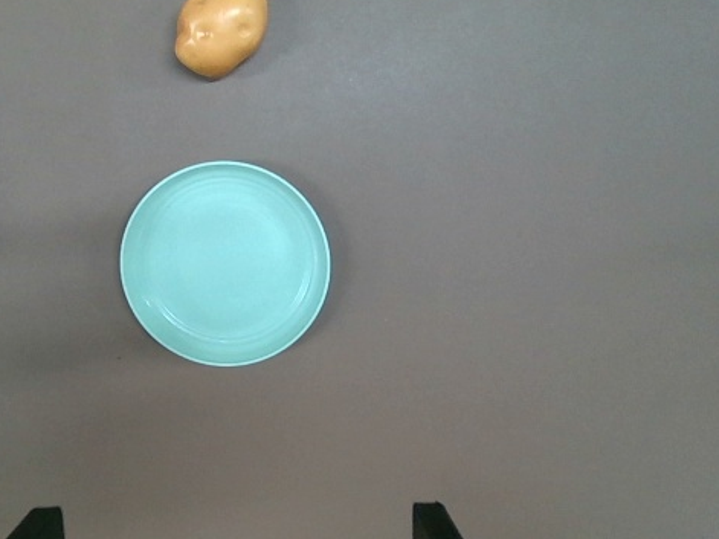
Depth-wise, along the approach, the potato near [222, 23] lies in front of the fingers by 35 cm.
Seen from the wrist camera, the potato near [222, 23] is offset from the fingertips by 4 cm left.
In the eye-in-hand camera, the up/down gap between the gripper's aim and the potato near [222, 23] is 23 cm up.
